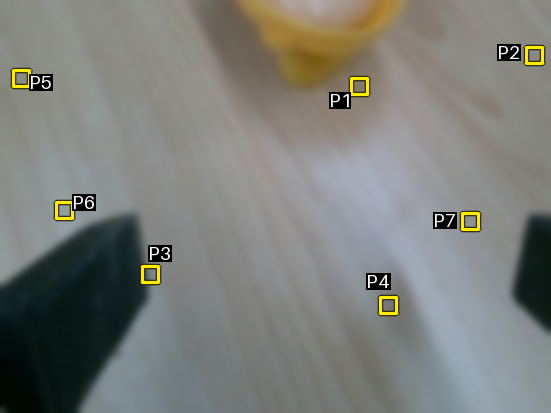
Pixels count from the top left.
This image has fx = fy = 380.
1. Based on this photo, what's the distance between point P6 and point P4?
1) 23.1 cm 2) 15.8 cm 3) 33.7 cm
2
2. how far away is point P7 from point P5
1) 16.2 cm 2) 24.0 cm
2
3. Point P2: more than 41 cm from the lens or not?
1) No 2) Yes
1
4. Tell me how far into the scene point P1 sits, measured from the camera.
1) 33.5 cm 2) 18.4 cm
2
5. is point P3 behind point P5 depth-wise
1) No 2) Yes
1
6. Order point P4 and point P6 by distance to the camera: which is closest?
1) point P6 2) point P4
2
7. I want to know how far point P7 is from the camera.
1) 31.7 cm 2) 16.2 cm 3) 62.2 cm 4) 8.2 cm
2
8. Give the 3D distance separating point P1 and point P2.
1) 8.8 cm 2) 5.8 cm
1
